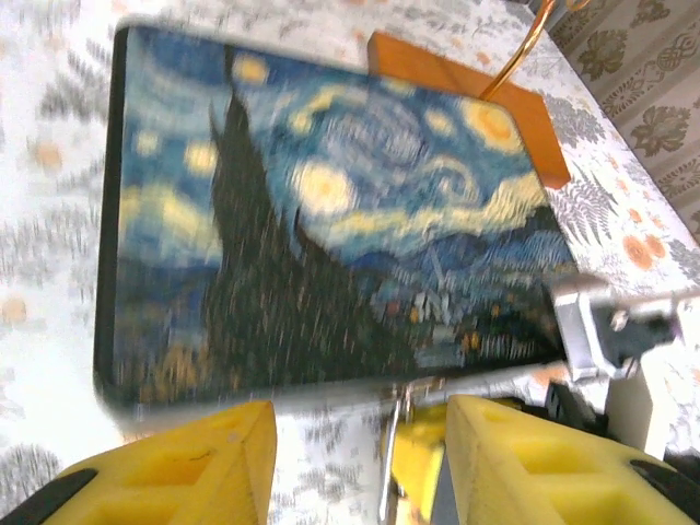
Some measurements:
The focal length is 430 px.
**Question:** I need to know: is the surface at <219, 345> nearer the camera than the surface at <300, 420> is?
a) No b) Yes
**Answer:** b

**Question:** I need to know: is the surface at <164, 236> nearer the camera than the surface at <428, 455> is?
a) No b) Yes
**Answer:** b

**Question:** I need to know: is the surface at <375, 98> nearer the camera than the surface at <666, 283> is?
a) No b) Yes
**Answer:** b

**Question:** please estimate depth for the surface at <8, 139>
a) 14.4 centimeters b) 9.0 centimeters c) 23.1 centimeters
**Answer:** c

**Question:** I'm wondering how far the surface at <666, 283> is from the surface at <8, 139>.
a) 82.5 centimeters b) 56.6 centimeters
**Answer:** b

